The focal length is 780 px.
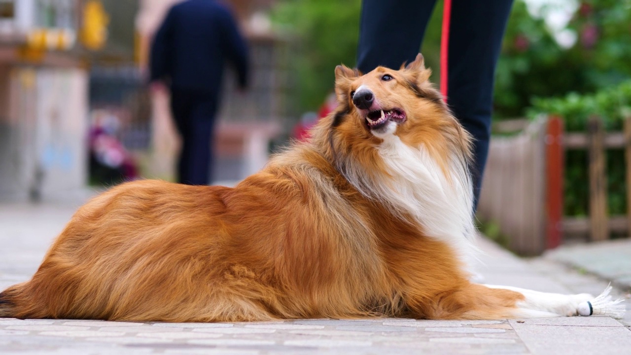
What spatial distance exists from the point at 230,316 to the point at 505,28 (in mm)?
2297

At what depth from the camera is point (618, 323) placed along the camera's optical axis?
3.22 m

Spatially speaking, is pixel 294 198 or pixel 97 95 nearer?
pixel 294 198

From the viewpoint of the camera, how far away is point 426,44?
81.8ft

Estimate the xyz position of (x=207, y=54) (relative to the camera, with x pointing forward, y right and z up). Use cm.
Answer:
(823, -114, 130)

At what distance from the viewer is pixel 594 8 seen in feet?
41.6

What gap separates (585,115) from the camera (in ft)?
25.1

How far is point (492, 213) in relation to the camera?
33.0 ft

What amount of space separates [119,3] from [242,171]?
14632mm

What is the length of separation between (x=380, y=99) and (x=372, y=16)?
0.78 meters

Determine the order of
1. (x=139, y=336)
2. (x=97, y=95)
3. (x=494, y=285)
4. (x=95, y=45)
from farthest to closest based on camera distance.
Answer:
1. (x=97, y=95)
2. (x=95, y=45)
3. (x=494, y=285)
4. (x=139, y=336)

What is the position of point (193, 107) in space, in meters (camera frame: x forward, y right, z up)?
(8.29, -1.29, 0.75)

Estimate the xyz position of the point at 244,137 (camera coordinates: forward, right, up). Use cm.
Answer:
(2850, -261, 145)

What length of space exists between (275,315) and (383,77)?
4.01 ft

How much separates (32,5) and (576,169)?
7.81m

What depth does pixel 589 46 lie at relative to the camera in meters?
12.5

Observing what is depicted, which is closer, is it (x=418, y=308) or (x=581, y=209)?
(x=418, y=308)

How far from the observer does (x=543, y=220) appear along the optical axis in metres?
7.32

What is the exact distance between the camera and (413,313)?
10.8 feet

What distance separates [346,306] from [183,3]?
587 cm

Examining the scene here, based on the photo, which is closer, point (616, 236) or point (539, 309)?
point (539, 309)

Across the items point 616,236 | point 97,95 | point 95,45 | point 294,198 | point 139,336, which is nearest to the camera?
point 139,336

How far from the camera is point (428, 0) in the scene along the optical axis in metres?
4.11
